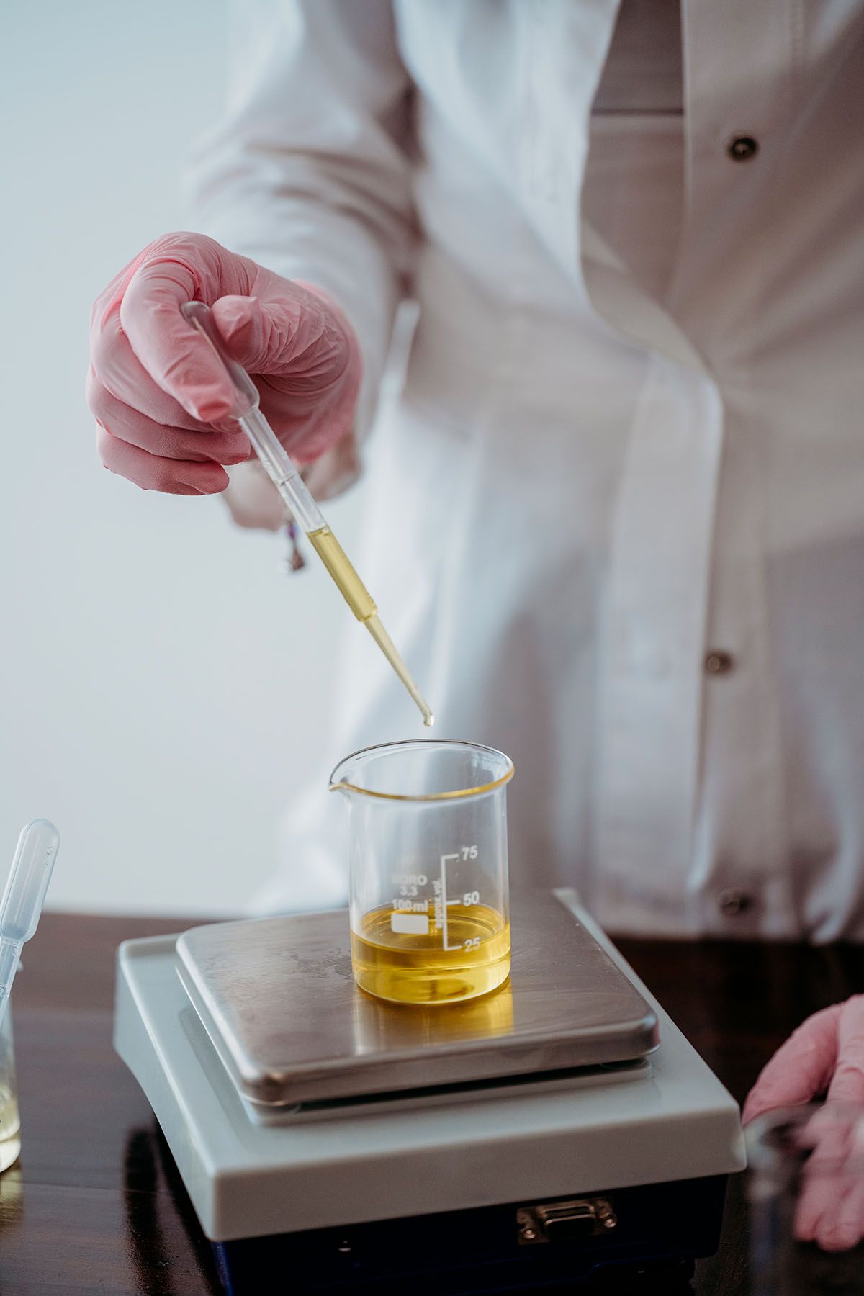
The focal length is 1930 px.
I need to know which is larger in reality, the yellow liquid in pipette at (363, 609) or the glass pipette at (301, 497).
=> The glass pipette
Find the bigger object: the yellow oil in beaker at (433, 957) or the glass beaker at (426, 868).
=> The glass beaker
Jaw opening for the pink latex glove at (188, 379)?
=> Roughly 9.0 cm
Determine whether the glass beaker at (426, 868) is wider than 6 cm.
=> No
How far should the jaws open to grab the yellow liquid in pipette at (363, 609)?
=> Roughly 0.7 cm
